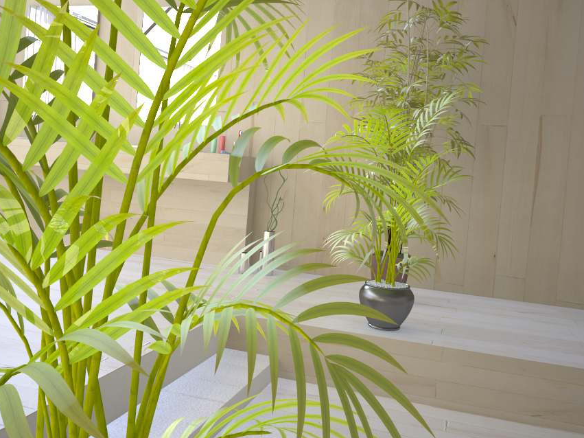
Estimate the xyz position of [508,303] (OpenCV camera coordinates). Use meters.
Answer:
(1.32, 0.51, 3.77)

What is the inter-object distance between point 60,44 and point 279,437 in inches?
78.4

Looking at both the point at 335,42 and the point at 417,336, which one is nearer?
the point at 335,42

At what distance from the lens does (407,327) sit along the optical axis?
2962mm

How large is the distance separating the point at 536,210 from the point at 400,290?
1.47 metres

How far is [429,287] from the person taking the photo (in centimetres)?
400

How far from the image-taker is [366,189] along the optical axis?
409 cm

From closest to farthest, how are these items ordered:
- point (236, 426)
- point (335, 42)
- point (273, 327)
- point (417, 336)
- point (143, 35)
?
1. point (143, 35)
2. point (273, 327)
3. point (236, 426)
4. point (335, 42)
5. point (417, 336)

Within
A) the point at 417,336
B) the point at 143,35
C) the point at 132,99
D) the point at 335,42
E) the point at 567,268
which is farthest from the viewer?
the point at 132,99

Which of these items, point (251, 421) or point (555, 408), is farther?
point (555, 408)

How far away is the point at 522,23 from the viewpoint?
3.74 meters

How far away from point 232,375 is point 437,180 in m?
1.31

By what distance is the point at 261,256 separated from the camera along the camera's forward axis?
4135mm

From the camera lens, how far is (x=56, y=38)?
1.65 ft

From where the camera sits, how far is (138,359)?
0.76 metres

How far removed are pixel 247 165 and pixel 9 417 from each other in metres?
3.67

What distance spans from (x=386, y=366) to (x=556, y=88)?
2124 millimetres

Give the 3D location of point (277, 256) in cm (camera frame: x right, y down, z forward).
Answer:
(-10, 26, 430)

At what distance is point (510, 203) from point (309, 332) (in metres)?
1.74

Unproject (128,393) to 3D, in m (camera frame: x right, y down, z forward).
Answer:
(-0.57, 0.60, 2.14)

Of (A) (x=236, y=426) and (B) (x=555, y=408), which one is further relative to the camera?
(B) (x=555, y=408)

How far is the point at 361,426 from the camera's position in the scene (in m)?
2.42

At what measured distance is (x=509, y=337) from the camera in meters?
2.92
